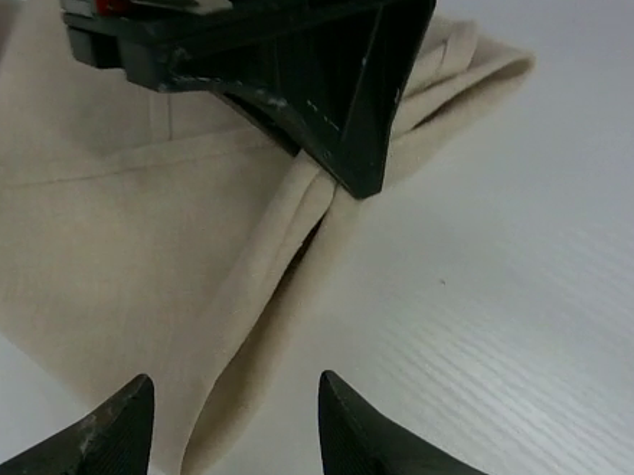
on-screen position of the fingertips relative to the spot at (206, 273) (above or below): below
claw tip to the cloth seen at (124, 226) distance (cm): 13
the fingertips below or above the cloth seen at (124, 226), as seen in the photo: below
